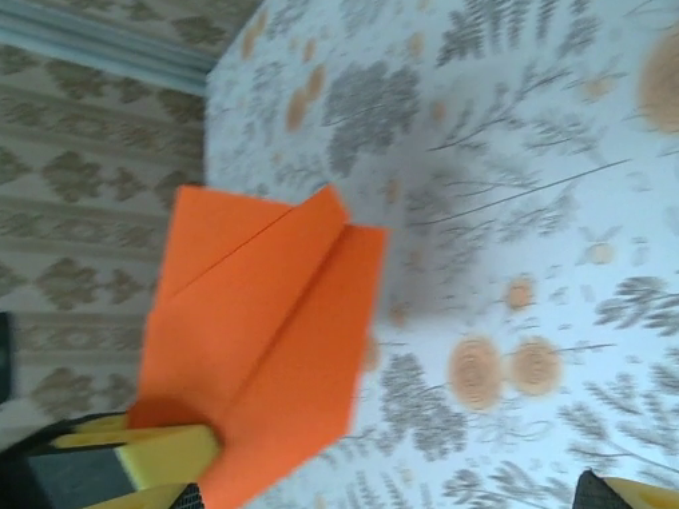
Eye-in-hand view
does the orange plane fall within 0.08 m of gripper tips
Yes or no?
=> no
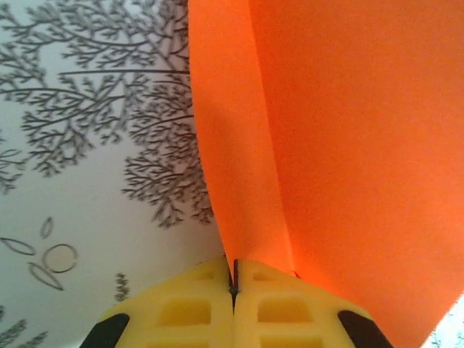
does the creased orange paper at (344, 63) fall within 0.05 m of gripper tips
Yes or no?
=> no
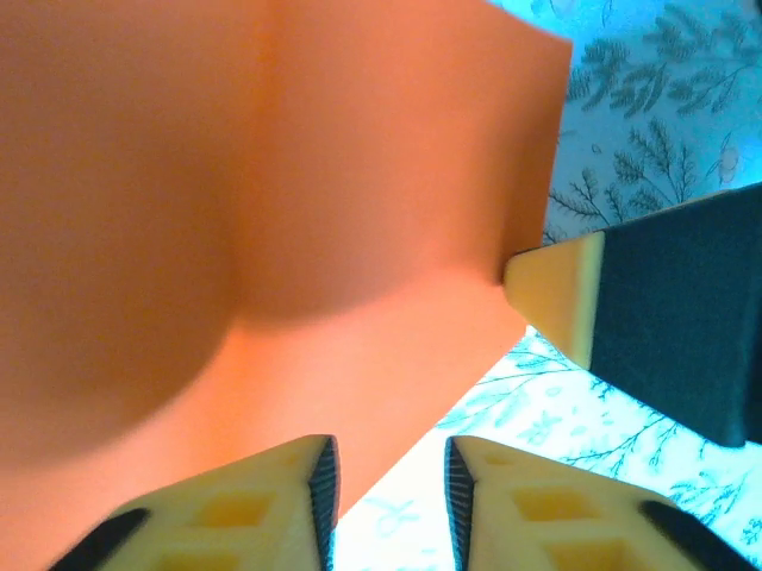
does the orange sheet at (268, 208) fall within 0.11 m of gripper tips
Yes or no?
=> yes
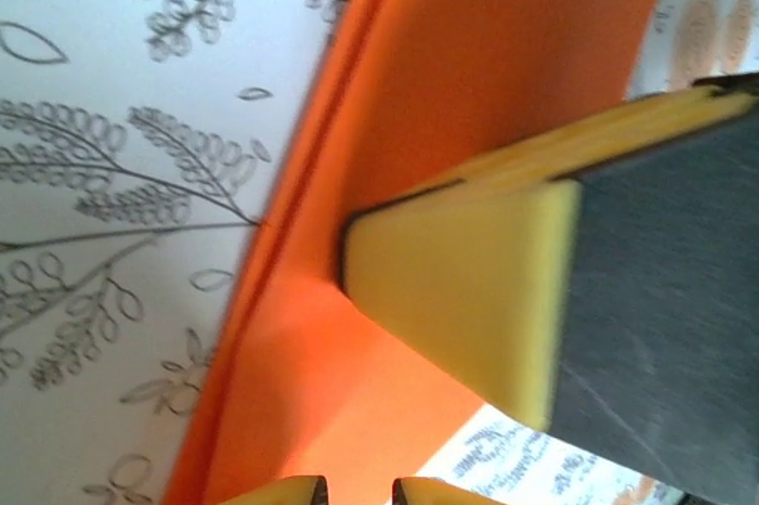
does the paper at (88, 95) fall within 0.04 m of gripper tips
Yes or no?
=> no
